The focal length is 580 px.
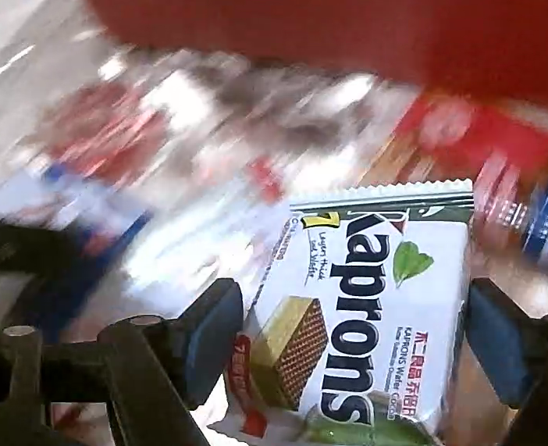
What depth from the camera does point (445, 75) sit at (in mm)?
234

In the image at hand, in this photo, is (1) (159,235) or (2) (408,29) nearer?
(2) (408,29)

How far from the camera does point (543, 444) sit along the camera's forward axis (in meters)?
0.060

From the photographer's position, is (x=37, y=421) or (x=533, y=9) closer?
(x=37, y=421)

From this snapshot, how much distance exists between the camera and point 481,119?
22.4cm

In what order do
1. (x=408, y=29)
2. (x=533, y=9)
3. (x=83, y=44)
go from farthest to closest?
(x=83, y=44), (x=408, y=29), (x=533, y=9)

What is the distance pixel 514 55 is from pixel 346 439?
164mm

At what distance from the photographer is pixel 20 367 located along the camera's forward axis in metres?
0.081

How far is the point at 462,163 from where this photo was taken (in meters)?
0.210

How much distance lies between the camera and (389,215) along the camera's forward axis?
0.438 feet

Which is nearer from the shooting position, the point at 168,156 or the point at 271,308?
the point at 271,308

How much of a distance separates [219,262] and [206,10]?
0.113 metres

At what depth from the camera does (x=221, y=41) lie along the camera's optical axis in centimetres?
26.7

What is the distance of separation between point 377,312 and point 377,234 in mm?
18

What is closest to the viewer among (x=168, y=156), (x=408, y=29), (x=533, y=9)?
(x=533, y=9)

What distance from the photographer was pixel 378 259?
129mm

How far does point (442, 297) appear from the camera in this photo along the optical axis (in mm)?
122

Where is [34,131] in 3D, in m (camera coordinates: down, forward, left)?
(-0.045, 0.291, 0.129)

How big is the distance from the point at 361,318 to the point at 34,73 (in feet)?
0.871

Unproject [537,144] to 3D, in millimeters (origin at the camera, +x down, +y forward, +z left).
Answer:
(-30, 211, -103)

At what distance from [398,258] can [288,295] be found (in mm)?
26

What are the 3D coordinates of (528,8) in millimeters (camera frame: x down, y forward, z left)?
(-76, 185, -90)

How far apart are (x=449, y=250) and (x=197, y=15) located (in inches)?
7.13
